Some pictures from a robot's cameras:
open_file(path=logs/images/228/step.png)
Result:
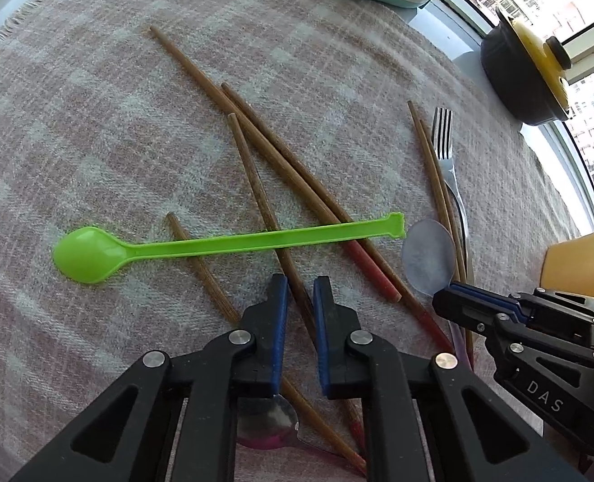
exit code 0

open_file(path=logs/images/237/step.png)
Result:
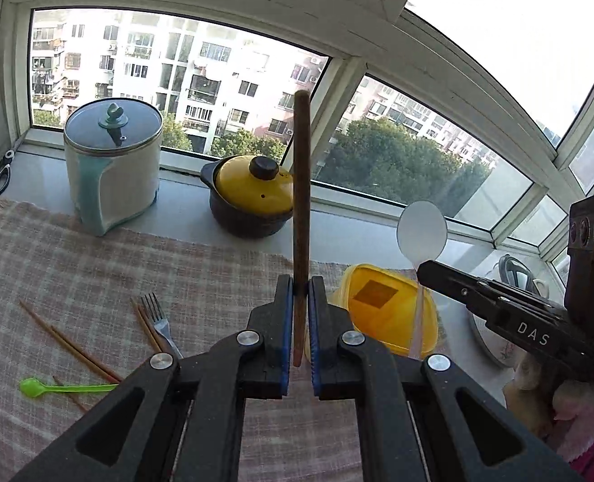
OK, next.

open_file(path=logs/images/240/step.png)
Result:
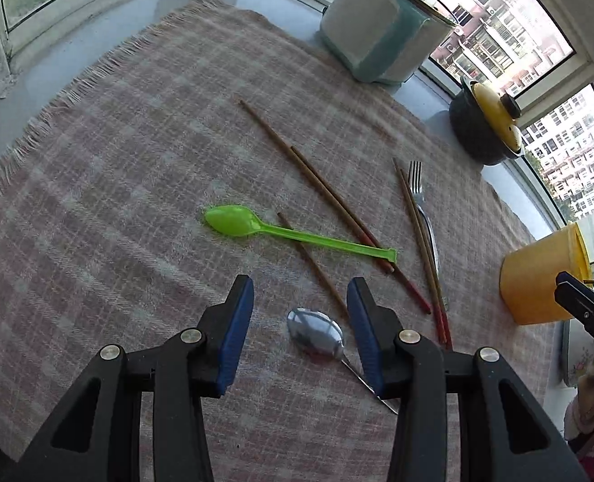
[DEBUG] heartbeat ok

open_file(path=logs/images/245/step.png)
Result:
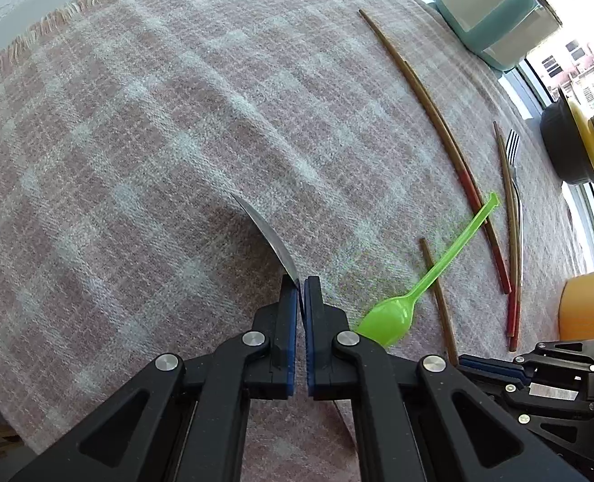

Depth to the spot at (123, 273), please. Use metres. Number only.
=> 0.110
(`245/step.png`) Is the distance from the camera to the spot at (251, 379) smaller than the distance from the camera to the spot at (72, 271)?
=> Yes
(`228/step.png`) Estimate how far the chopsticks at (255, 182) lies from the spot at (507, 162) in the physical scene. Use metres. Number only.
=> 0.267
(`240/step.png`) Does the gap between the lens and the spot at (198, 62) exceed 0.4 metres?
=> No
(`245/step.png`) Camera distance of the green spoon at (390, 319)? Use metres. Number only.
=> 0.133
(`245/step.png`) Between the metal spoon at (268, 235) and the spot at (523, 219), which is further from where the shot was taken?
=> spot at (523, 219)
